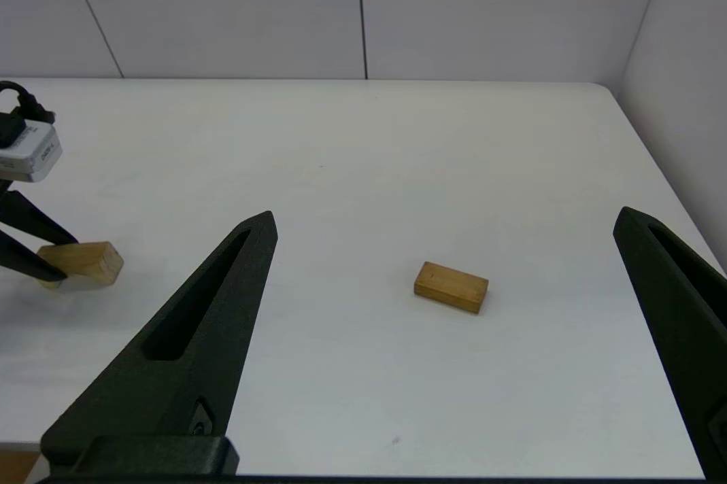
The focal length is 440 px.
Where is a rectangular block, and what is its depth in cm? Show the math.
Position in the image: (446, 285)
Endpoints: (418, 276), (484, 297)
Apparent size = sqrt((484 - 418)^2 + (297 - 276)^2) = 69 px
Physical size ≈ 5.6 cm
Distance from the camera = focal length * physical size / apparent size = 440 * 5.6 / 69 = 35.7 cm
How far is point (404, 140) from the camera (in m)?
0.55
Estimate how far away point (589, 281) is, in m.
0.39
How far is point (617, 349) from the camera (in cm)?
34.3
